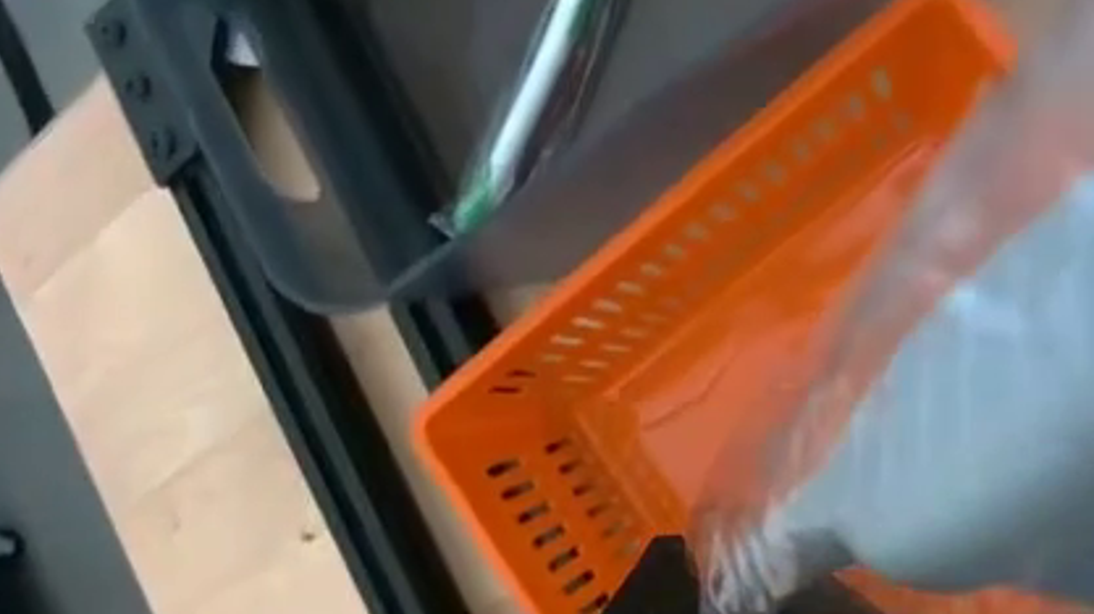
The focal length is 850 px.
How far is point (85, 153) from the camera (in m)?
0.310
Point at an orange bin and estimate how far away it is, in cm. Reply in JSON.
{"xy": [578, 423], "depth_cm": 24.0}
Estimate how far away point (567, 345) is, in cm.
20.8
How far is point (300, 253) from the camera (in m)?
0.198
